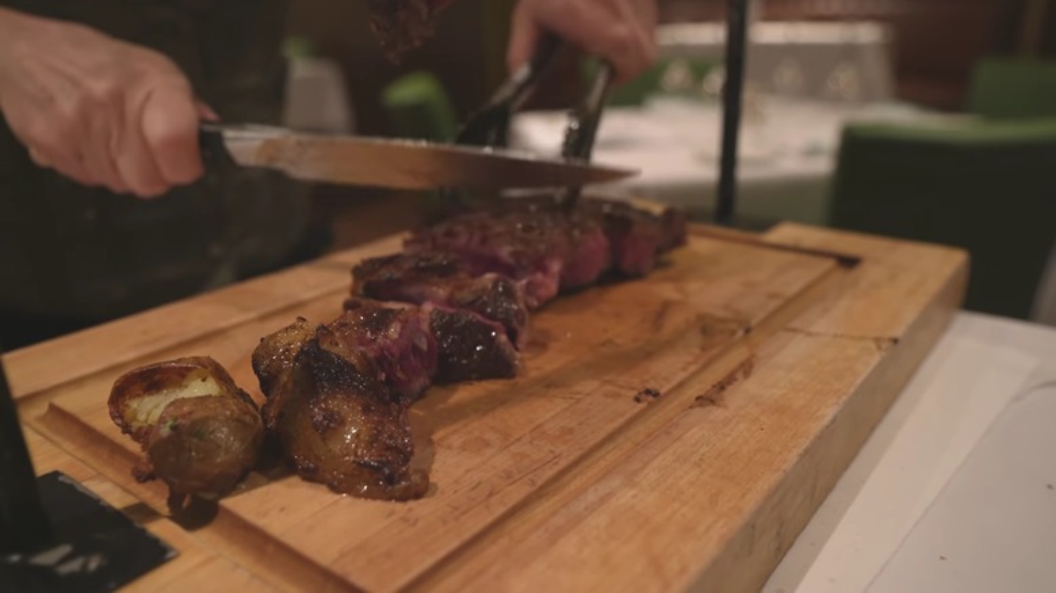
In camera coordinates, the carving knife @ (x=398, y=160) has a depth of 68.9 centimeters.
Going straight from the browned potato @ (x=188, y=424) to the carving knife @ (x=398, y=160) covers 23.6 centimeters.
The extra depth of the point at (x=900, y=424) over the browned potato @ (x=188, y=424) is 14.6 centimeters.
From the lens, the point at (x=194, y=431) is about 50.0 centimeters away.
Seen from the camera, the point at (x=61, y=501) lies at a depth of 51.5 centimeters.
The point at (x=970, y=452) lies at a distance from the point at (x=194, y=431) of about 37.3 centimeters.
The image puts the point at (x=970, y=452) at a depth of 61.7 centimeters.
